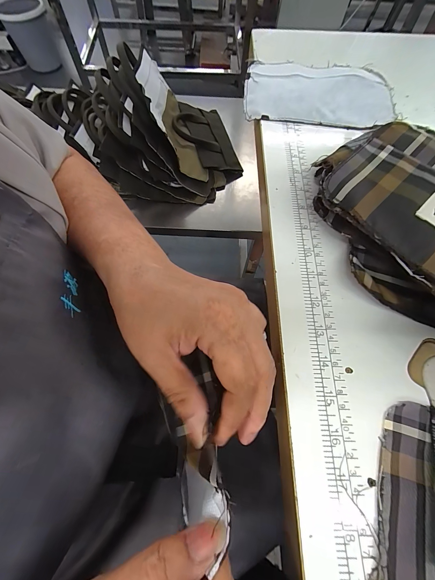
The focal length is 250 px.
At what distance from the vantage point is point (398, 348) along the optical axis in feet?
0.657

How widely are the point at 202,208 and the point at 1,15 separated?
2009 millimetres

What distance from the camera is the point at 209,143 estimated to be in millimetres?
628

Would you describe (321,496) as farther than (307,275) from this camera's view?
No

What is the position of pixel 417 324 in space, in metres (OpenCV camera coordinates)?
(0.165, 0.028, 0.205)

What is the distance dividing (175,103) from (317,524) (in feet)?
2.697

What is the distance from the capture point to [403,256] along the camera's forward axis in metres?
0.189

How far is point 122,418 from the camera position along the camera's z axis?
0.190 m

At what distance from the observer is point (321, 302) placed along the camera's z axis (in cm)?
21.4

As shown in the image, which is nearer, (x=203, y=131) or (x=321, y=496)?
(x=321, y=496)

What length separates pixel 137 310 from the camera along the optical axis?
15.1 cm

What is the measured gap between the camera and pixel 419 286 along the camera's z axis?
21.8 centimetres

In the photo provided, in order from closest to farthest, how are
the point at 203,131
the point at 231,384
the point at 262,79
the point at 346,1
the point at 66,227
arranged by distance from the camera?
the point at 231,384 < the point at 66,227 < the point at 262,79 < the point at 203,131 < the point at 346,1

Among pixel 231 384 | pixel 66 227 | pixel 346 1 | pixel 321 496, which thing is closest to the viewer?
pixel 231 384

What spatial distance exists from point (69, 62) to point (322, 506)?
253.8 centimetres

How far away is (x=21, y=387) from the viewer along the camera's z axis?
0.144 m

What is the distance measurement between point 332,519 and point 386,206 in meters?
0.228

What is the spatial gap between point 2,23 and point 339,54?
2084 millimetres

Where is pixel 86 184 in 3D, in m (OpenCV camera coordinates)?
(-0.123, -0.100, 0.235)

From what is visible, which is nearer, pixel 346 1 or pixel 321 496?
pixel 321 496

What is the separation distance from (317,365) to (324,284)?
72 millimetres

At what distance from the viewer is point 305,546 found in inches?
5.89

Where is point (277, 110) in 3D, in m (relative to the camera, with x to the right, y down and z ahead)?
(0.075, -0.226, 0.312)
